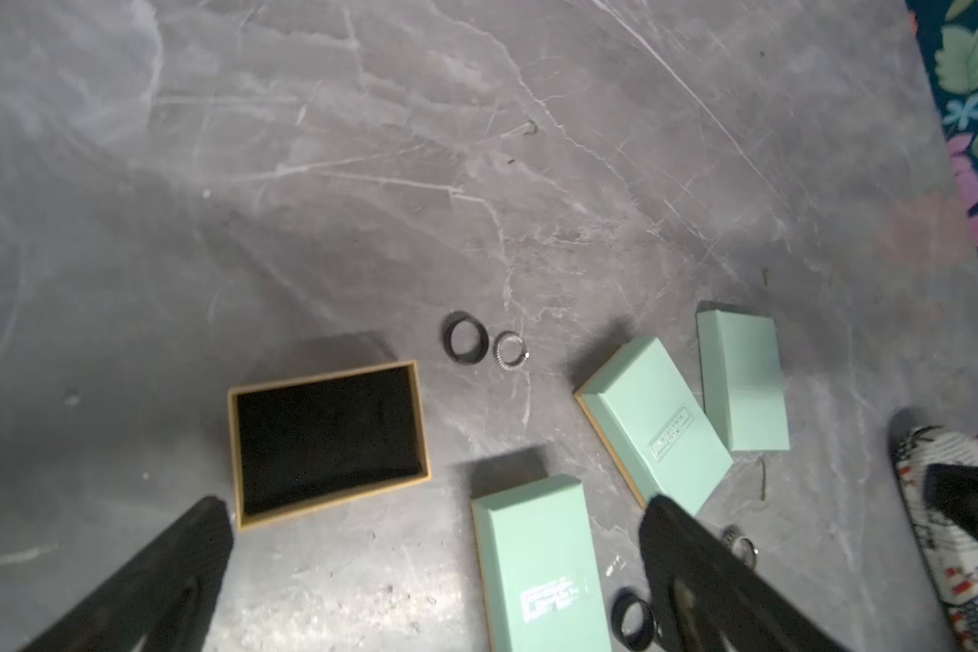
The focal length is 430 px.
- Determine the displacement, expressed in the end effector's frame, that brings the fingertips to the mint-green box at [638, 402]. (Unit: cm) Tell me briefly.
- It's 10cm to the right, 7cm down and 11cm forward.
